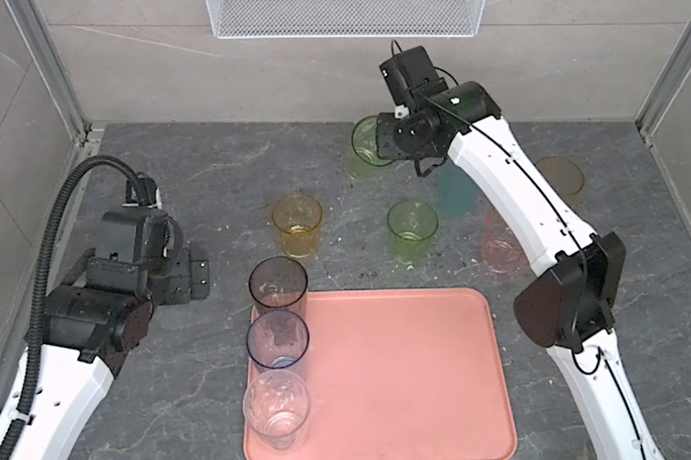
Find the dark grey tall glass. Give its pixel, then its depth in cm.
(274, 278), 85.1 cm
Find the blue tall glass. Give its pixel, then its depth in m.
(275, 341), 0.860 m
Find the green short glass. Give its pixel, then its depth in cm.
(411, 230), 104.7 cm
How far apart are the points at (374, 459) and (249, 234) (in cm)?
44.2
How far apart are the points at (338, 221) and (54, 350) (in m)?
0.644
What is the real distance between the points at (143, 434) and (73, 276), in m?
0.391
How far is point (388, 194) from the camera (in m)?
1.109
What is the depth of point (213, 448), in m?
0.831
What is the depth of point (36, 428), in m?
0.447
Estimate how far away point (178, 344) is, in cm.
93.3
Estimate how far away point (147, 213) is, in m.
0.575
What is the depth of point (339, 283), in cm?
99.8
